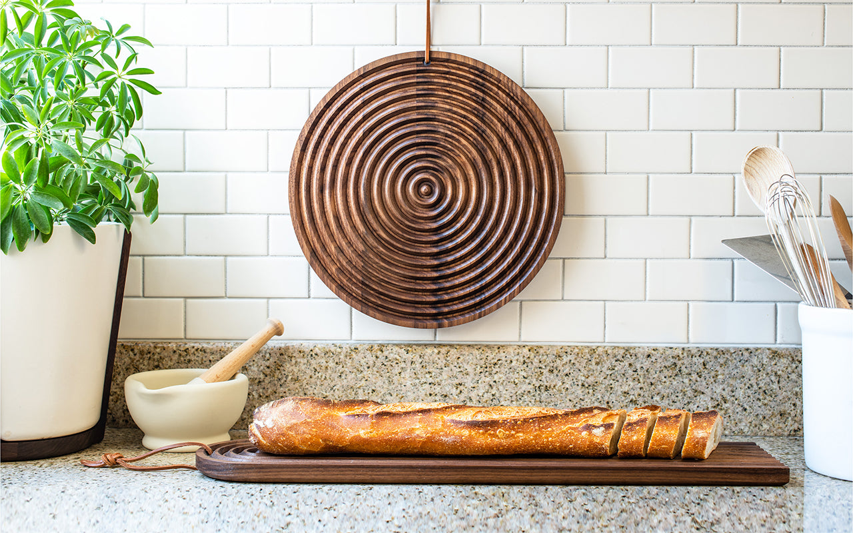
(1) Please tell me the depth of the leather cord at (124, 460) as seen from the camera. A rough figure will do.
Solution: 34 inches.
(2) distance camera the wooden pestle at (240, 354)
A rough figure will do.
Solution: 36 inches.
